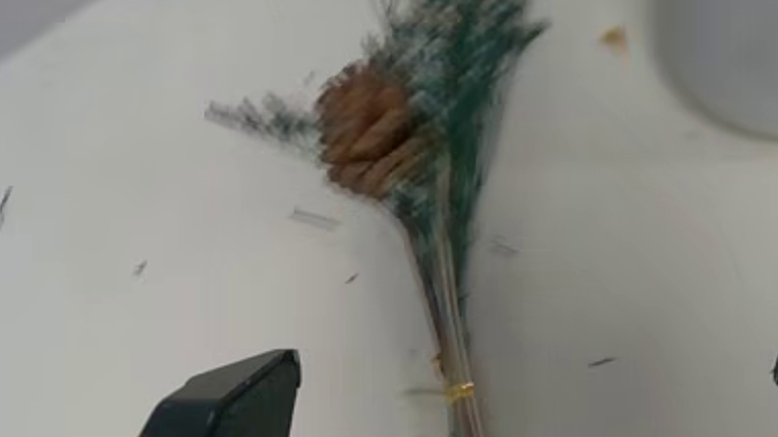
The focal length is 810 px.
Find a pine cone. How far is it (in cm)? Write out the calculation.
Pixel: (372, 137)
Edge pixels: (325, 148), (410, 112)
Size in pixels = √((410 − 325)² + (148 − 112)²) = 92 px
Physical size ≈ 2.6 cm
Distance = focal length × physical size ÷ size in pixels = 810 × 2.6 ÷ 92 = 22.9 cm
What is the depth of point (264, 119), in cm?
26.7
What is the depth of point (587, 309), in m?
0.221
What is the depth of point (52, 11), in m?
0.309
